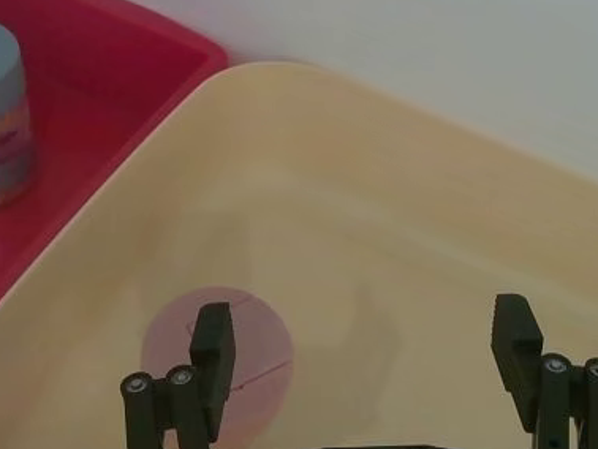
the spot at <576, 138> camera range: 11.1 in
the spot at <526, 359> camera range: 6.0 in
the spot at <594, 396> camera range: 5.5 in
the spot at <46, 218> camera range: 12.2 in
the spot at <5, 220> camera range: 12.0 in
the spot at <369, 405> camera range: 11.4 in
